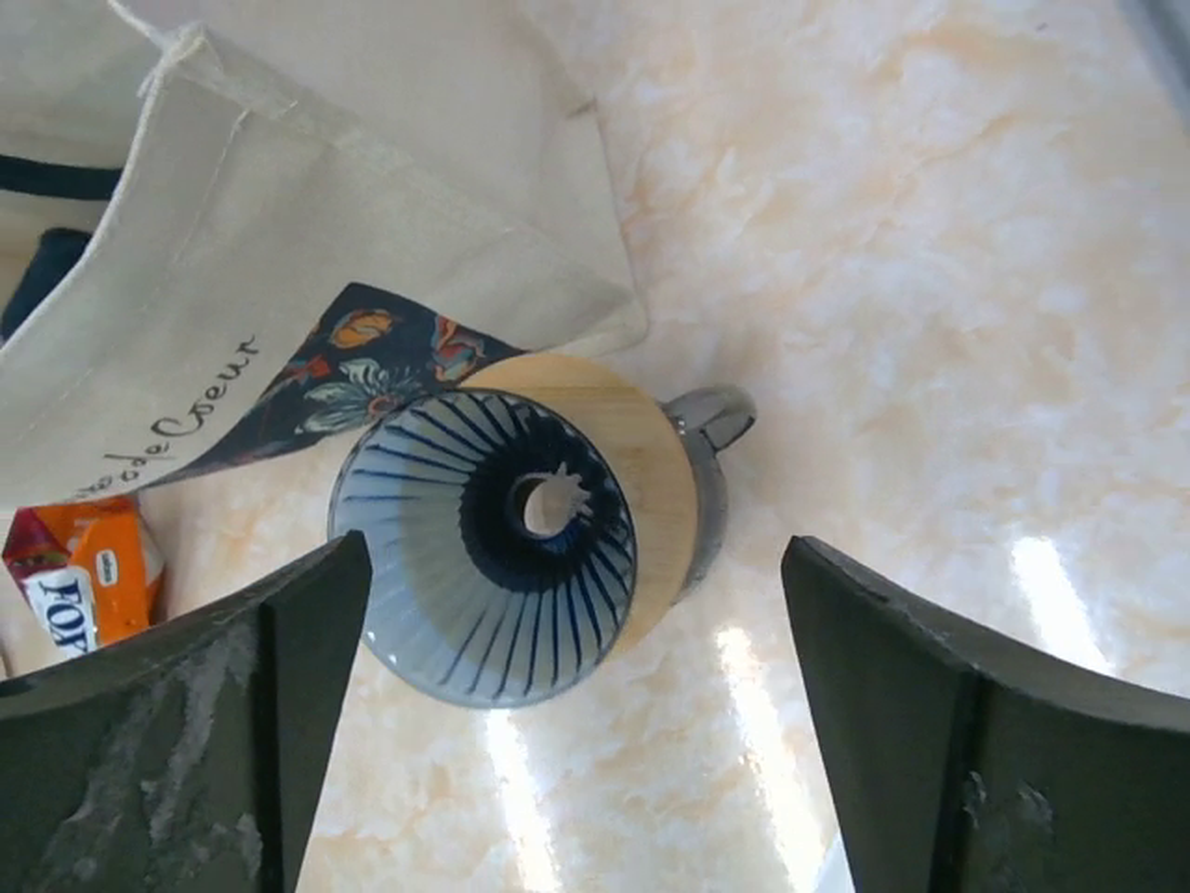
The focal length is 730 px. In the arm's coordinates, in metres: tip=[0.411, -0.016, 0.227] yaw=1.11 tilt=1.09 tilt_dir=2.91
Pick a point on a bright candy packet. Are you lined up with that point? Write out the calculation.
Bright candy packet: pixel (84, 562)
Going straight down, the gripper lands at: (760, 567)
Gap right in the image ≈ -0.375 m
Gap up in the image ≈ 0.002 m
Image right, in the arm's axes = (cos(yaw), sin(yaw)) = (cos(1.11), sin(1.11)) = (0.445, 0.896)
Image up, in the arm's axes = (-sin(yaw), cos(yaw)) = (-0.896, 0.445)
Move = gap right * image right + gap up * image up = -0.375 * (0.445, 0.896) + 0.002 * (-0.896, 0.445) = (-0.169, -0.335) m
New position = tip + move = (0.411, -0.016) + (-0.169, -0.335) = (0.242, -0.351) m
Length of the move = sqrt((-0.169)^2 + (-0.335)^2) = 0.375 m
Lined up (within 0.02 m)? 0.375 >= 0.02, so no
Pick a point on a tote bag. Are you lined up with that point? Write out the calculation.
Tote bag: pixel (300, 265)
Going straight down, the gripper lands at: (760, 567)
Gap right in the image ≈ -0.109 m
Gap up in the image ≈ 0.092 m
Image right, in the arm's axes = (cos(yaw), sin(yaw)) = (cos(1.11), sin(1.11)) = (0.445, 0.896)
Image up, in the arm's axes = (-sin(yaw), cos(yaw)) = (-0.896, 0.445)
Move = gap right * image right + gap up * image up = -0.109 * (0.445, 0.896) + 0.092 * (-0.896, 0.445) = (-0.131, -0.057) m
New position = tip + move = (0.411, -0.016) + (-0.131, -0.057) = (0.280, -0.073) m
Length of the move = sqrt((-0.131)^2 + (-0.057)^2) = 0.143 m
Lined up (within 0.02 m)? 0.143 >= 0.02, so no
